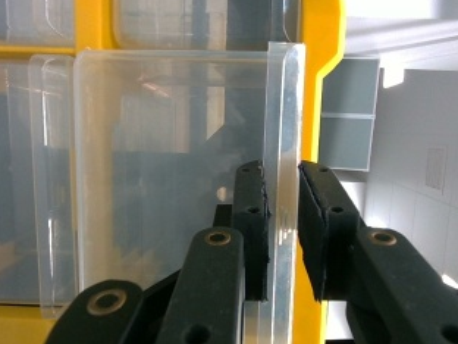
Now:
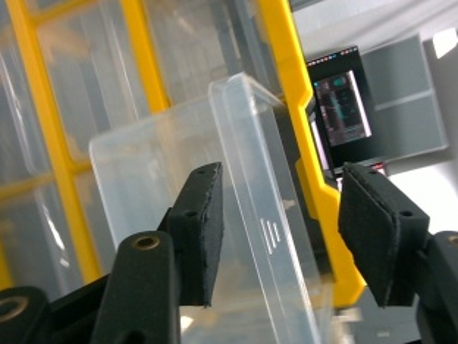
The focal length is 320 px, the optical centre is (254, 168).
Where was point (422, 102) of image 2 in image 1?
[362, 123]
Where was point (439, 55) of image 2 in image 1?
[386, 85]
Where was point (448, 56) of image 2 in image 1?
[393, 89]
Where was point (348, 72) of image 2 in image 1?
hidden
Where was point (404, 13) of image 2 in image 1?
[376, 34]
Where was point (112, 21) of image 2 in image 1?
out of view
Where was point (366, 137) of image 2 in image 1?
hidden
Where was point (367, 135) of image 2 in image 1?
hidden
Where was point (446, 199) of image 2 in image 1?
hidden
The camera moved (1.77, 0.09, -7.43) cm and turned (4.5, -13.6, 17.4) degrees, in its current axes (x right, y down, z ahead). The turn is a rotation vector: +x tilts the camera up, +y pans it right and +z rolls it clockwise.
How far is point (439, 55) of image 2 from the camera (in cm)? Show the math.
In image 1: (386, 85)
Lens distortion: small
Without the rotation = (386, 85) rotated by (-4.5, 13.6, -17.4) degrees = (448, 51)
Parallax in x = 448 - 439 = 9 px, too small to triangulate
Depth by eye: about 208.0 cm
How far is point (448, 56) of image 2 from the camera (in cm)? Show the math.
In image 1: (393, 89)
Lens distortion: small
Without the rotation = (393, 89) rotated by (-4.5, 13.6, -17.4) degrees = (458, 52)
Parallax in x = 458 - 448 = 10 px
Pixels from centre = 458 - 254 = 204 px
Depth = (focal length * move right - pixels from centre * move ahead) / parallax = (320 * 1.77 - 204 * (-7.43)) / 10 = (566.4 - (-1515.72)) / 10 = 2082.12 / 10 = 208.2 cm
